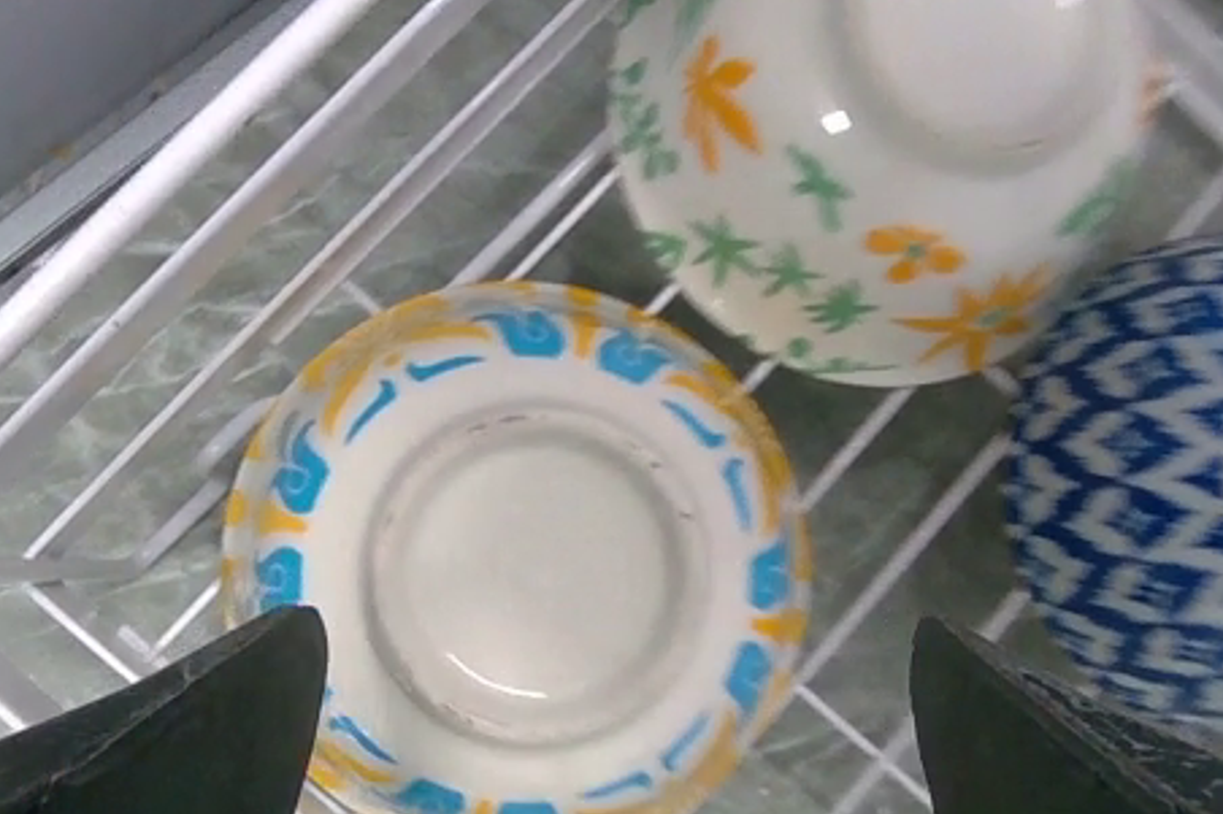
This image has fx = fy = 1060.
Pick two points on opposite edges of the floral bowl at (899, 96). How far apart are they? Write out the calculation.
Physical span ≈ 10.7 cm
Edges: (610, 120), (1151, 120)
Apparent span = 1151 - 610 = 541 px
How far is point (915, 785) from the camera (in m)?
0.28
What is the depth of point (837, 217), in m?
0.19
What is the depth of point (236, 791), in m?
0.12
